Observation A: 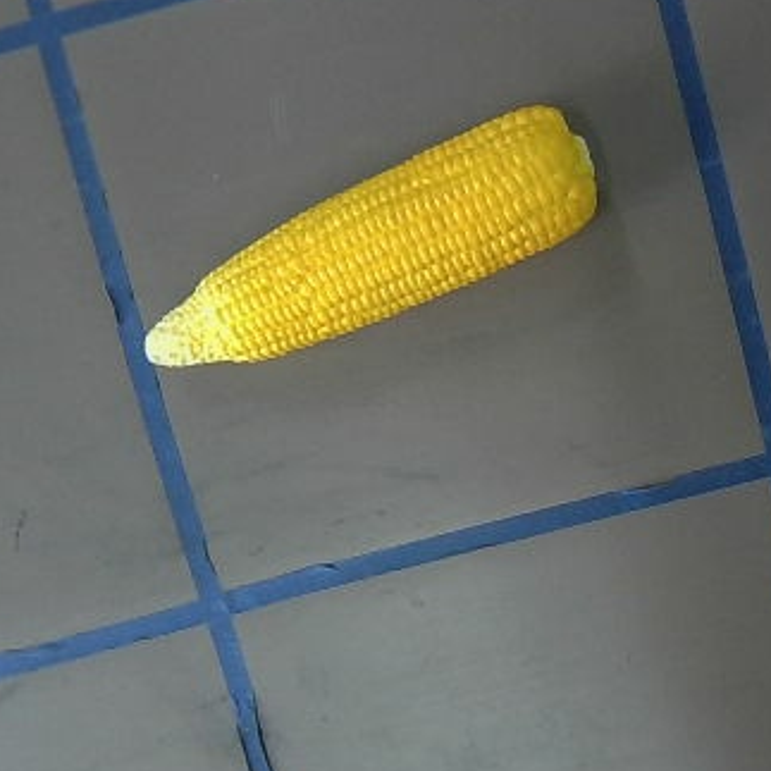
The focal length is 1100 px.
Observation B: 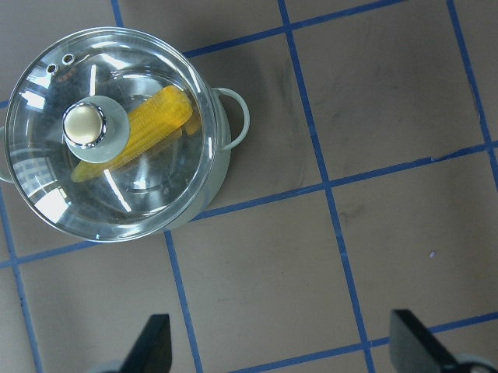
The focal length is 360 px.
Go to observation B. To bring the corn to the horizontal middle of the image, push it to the right.
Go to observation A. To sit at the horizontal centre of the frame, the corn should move left.
